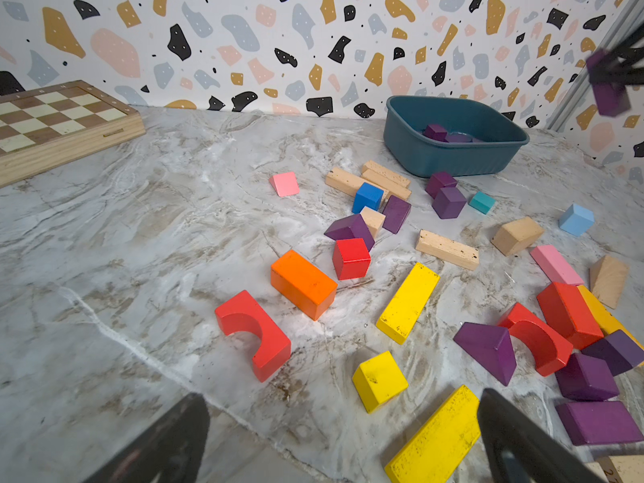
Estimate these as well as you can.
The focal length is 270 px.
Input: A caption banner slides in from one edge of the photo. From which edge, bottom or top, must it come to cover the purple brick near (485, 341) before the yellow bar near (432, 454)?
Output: Top.
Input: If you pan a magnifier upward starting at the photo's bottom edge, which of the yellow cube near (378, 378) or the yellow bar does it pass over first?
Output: The yellow bar.
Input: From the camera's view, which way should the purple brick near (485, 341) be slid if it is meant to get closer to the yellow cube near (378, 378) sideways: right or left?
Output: Left.
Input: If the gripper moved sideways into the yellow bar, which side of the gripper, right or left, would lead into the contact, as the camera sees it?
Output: Right.
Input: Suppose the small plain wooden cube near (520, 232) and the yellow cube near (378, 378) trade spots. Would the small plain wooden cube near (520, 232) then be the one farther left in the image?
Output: Yes.
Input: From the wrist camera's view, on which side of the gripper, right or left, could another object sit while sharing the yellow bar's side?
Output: Right.
